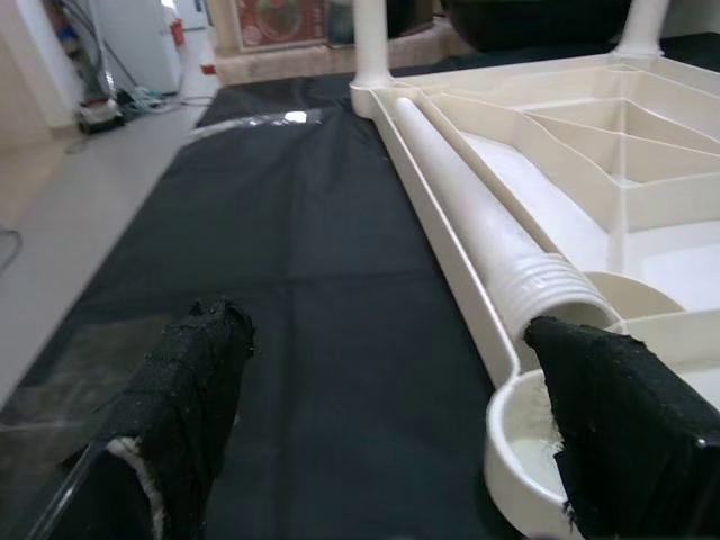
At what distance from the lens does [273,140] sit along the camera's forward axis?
1.652ft

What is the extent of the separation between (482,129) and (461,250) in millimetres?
253

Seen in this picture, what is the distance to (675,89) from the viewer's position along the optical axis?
0.469m

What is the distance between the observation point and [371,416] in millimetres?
205

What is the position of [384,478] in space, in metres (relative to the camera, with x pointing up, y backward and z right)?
(-0.084, -0.181, 0.009)

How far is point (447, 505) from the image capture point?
17.0cm

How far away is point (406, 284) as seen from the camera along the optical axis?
27.8cm

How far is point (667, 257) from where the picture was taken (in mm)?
284

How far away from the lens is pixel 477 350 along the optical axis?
0.230 m

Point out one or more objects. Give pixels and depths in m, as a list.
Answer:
- spare leg (479, 231): 0.265 m

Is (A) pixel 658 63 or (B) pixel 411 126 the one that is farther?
(A) pixel 658 63

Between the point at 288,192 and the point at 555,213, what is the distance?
21.7 cm

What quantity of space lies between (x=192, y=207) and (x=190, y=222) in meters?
0.025

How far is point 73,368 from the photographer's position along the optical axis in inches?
9.69

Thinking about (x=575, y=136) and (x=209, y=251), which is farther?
(x=575, y=136)

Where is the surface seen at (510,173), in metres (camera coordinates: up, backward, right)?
(0.082, -0.393, 0.128)

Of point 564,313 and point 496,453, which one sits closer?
point 496,453

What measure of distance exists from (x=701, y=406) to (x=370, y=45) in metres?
0.535
